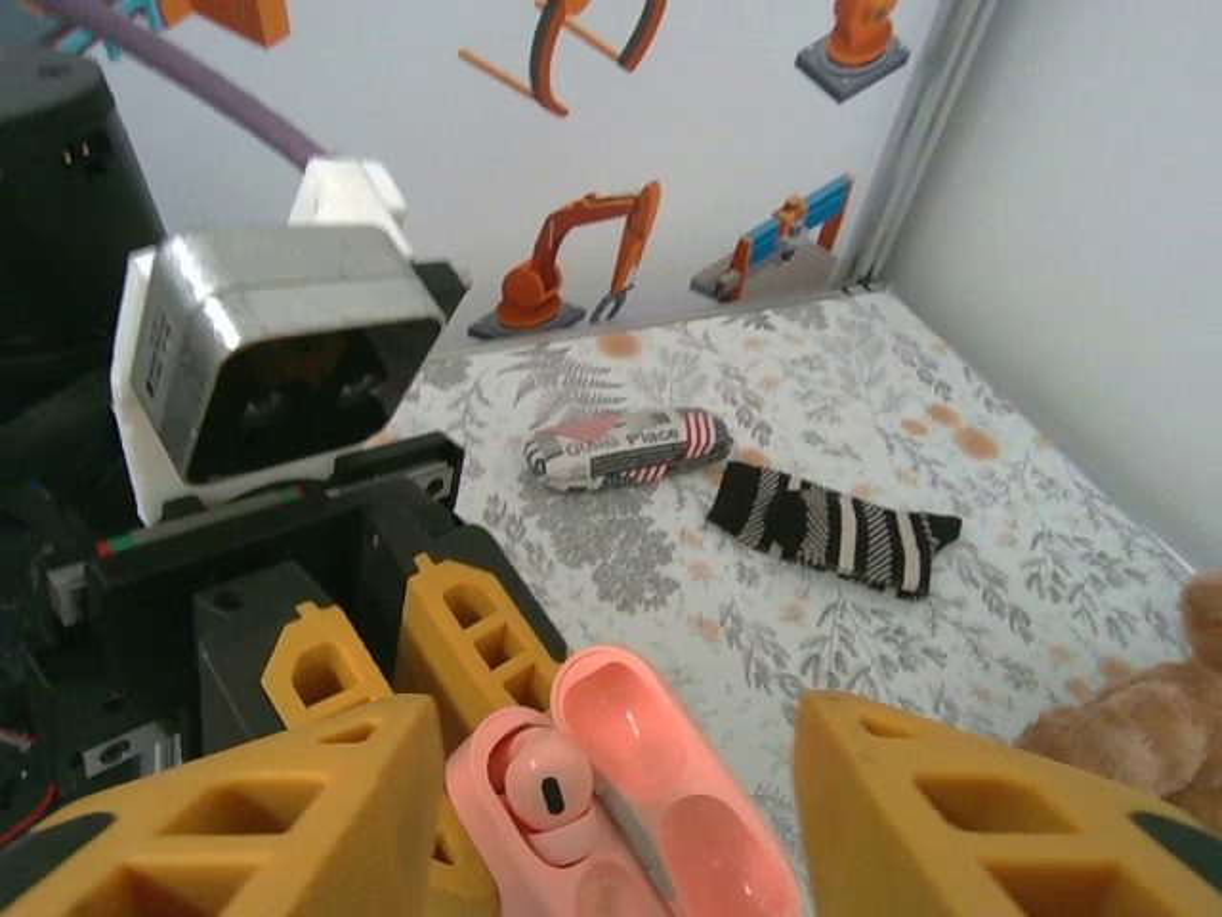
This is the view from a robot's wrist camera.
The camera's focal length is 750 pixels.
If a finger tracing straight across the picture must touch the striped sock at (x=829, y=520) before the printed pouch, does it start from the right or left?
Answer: right
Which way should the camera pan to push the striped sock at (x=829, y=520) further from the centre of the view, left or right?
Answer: left
